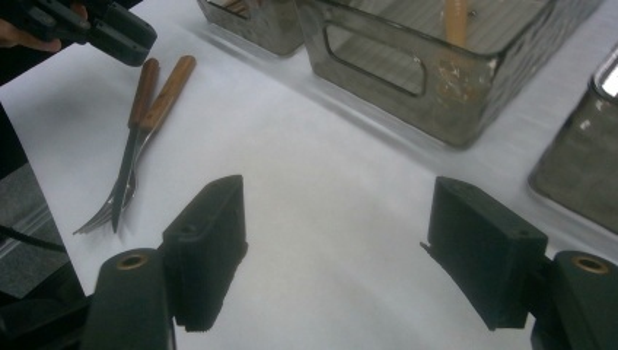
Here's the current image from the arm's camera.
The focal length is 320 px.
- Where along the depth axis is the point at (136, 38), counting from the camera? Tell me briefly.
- Measured from the camera, the point at (136, 38) is 0.281 metres away.
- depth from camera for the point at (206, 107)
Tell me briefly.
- The point at (206, 107) has a depth from the camera of 0.292 metres.
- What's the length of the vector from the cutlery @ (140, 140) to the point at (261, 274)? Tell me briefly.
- distance from the cutlery @ (140, 140) to the point at (261, 274) is roughly 0.170 metres
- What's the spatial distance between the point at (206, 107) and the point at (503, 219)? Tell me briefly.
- distance from the point at (206, 107) to the point at (503, 219) is roughly 0.270 metres
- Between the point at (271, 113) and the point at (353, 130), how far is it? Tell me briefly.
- The distance from the point at (353, 130) to the point at (271, 113) is 0.074 metres.
